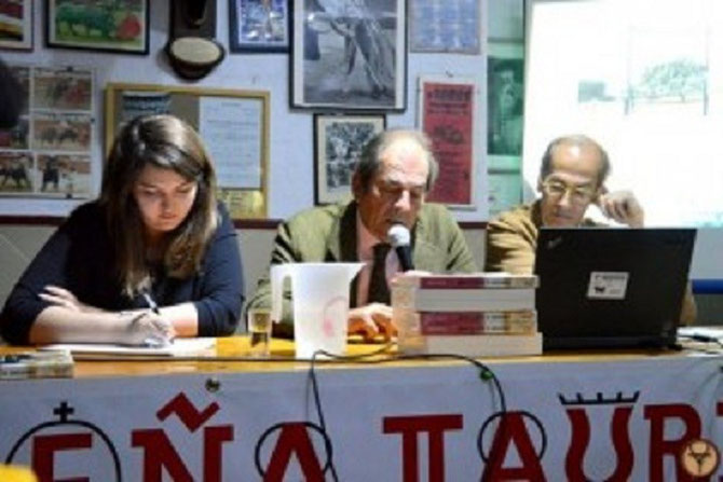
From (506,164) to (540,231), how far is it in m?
1.49

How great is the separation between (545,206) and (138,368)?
1441 millimetres

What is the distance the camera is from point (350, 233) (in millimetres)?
2572

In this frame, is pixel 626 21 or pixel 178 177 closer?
pixel 178 177

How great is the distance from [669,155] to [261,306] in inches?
63.6

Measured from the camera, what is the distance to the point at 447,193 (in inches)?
124

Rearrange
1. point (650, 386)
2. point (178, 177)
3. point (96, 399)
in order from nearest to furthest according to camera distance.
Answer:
point (96, 399), point (650, 386), point (178, 177)

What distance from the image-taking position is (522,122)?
126 inches

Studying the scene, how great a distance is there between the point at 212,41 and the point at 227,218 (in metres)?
0.73

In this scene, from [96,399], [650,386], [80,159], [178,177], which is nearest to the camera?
[96,399]

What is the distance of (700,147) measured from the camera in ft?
10.8

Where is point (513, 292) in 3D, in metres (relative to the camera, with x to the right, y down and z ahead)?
(0.25, 0.09, 1.72)

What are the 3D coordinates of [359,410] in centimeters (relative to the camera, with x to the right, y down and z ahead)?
(0, 25, 153)

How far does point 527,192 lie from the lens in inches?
127

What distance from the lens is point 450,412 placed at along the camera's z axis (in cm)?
158

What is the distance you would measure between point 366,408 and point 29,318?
0.83m

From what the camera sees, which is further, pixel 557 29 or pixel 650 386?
pixel 557 29

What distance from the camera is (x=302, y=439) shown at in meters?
1.50

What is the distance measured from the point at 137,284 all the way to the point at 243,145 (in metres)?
0.85

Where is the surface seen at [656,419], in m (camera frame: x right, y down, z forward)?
(0.48, 0.29, 1.69)

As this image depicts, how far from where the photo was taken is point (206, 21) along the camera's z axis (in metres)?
2.96

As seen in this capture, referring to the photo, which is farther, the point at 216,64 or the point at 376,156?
the point at 216,64

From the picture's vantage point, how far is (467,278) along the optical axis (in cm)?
170
